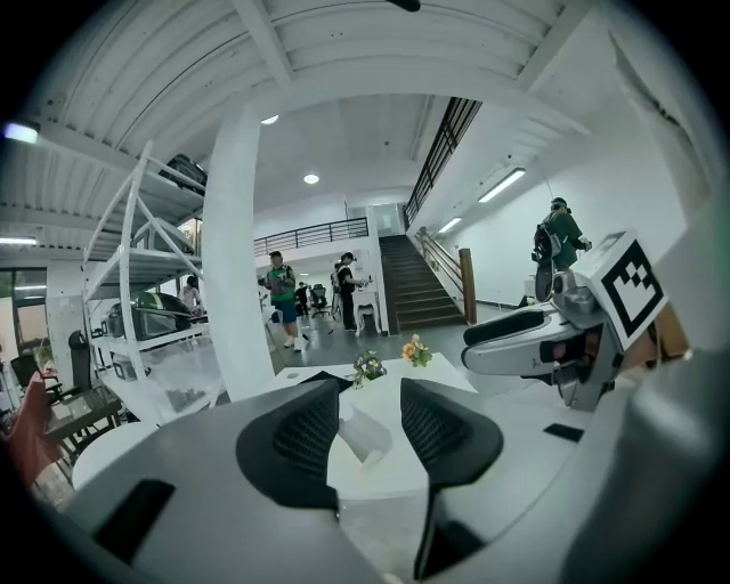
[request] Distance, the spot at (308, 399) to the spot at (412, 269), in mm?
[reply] Approximately 4228 mm
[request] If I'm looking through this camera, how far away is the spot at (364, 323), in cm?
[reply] Approximately 341 cm
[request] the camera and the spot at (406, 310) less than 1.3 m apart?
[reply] No
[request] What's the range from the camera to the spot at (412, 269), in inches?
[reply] Approximately 161 in
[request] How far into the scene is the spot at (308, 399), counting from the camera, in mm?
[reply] Approximately 68 mm
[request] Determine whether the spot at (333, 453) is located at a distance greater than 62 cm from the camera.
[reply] No
